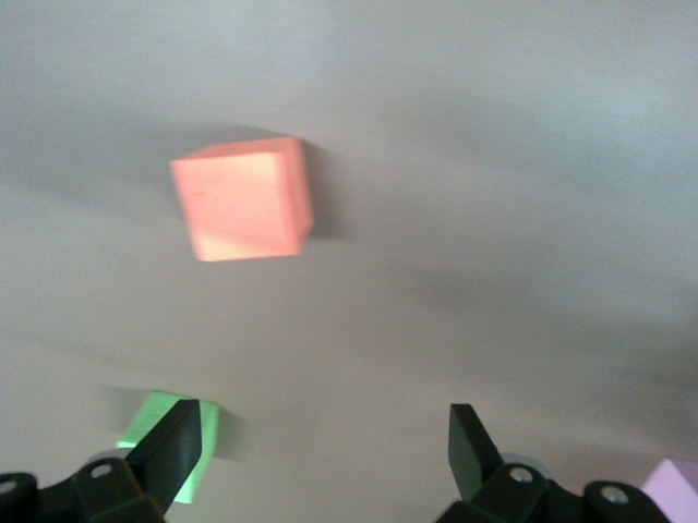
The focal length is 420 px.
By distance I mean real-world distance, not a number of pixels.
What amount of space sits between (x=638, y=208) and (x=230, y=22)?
0.301 metres

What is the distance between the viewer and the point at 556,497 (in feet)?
0.335

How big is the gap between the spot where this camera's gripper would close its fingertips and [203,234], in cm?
14.5

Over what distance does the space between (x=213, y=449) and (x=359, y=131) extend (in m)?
0.335

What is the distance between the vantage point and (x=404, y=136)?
0.925 feet

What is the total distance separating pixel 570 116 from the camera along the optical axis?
272mm

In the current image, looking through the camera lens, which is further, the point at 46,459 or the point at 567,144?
the point at 46,459

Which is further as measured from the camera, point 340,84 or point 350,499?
point 350,499

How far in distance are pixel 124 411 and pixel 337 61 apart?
1.194 feet

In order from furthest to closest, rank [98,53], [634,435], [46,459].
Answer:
[46,459]
[634,435]
[98,53]

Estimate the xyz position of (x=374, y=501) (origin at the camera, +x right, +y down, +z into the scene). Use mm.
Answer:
(23, 249, 444)

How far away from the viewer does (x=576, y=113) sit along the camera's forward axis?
0.891ft

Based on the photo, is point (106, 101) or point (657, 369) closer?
point (106, 101)

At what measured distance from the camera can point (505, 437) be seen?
39.7 cm

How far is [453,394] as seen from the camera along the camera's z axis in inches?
14.82

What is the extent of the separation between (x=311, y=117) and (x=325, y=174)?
39 millimetres

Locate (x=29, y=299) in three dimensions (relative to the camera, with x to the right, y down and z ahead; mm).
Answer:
(-268, 27, 348)

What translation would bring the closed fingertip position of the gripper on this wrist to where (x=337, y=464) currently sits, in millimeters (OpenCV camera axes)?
(-5, 136, 257)

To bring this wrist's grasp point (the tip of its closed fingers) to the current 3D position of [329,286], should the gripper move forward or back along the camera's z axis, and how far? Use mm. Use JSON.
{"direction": "forward", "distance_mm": 169}

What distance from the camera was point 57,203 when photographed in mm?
310

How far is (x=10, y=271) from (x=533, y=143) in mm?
410

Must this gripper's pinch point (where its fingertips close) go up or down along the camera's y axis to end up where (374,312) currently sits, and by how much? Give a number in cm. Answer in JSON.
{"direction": "up", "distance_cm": 2.5}

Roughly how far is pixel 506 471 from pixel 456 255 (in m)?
0.222

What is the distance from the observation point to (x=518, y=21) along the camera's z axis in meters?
0.251

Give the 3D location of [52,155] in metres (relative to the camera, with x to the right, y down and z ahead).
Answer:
(-0.211, -0.078, 0.295)

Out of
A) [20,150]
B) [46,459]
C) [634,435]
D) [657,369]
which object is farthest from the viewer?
[46,459]

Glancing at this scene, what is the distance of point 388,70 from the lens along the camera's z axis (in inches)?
10.42
